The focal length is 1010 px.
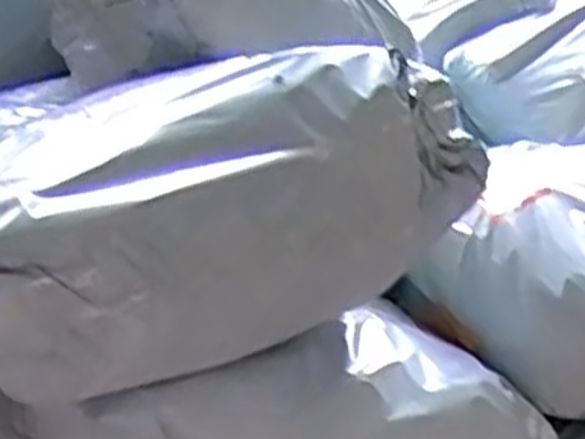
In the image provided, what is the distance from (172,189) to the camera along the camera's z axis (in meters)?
0.65

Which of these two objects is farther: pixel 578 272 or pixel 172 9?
pixel 172 9

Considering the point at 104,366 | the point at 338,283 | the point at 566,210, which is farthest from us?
the point at 566,210

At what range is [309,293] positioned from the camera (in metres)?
0.70

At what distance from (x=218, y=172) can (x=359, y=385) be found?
0.648 ft

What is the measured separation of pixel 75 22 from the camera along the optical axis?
3.065 feet

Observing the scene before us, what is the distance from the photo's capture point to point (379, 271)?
0.72m

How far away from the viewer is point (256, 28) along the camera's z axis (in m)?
0.93

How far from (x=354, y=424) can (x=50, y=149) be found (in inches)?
11.34

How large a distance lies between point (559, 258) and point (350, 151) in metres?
0.20

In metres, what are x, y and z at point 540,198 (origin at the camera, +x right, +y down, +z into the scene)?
(0.196, -0.017, 0.816)

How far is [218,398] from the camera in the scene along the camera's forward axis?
685 mm

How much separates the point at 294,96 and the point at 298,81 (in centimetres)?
1.5

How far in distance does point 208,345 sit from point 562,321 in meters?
0.28

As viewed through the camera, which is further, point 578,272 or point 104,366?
point 578,272

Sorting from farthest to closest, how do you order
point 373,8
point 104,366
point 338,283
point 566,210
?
1. point 373,8
2. point 566,210
3. point 338,283
4. point 104,366

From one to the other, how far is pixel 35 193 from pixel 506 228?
389 millimetres

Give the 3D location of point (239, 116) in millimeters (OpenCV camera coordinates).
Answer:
(-37, -71, 691)

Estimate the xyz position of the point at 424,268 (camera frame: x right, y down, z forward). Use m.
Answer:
(0.112, 0.042, 0.870)

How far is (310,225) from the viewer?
0.68m

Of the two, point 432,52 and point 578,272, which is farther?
point 432,52

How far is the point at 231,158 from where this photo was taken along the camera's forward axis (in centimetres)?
65.9

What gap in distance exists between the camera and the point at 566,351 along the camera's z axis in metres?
0.79
